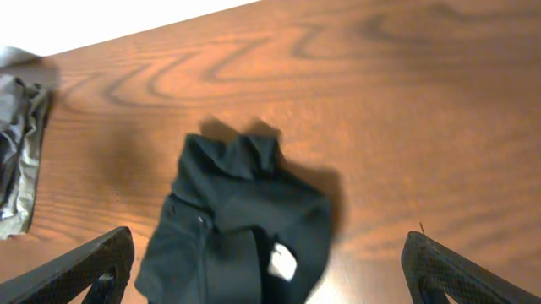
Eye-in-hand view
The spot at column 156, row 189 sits 0.40 metres from the camera.
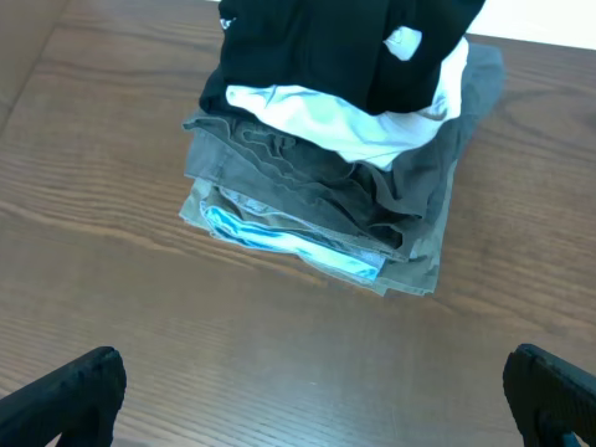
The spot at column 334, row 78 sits 0.34 metres from the camera.
